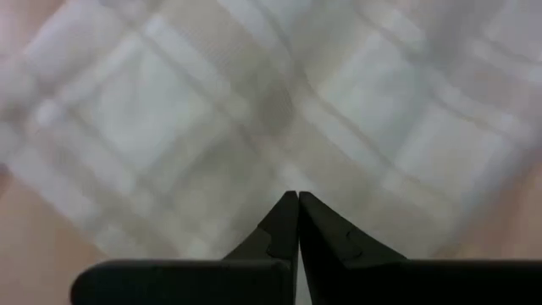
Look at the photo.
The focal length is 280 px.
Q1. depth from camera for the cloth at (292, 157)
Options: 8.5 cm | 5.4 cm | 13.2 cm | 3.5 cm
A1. 13.2 cm

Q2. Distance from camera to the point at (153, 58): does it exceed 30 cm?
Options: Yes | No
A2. No

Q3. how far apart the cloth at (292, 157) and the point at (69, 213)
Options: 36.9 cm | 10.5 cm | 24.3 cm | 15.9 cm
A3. 10.5 cm

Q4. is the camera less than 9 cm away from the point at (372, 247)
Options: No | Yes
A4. Yes

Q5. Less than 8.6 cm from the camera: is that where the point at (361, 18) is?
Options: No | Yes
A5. No

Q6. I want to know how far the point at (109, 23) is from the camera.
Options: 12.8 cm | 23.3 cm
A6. 12.8 cm

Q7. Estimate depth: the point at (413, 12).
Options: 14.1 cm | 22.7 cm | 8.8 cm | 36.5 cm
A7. 14.1 cm

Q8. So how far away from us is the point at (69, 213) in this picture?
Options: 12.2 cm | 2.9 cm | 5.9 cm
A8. 12.2 cm

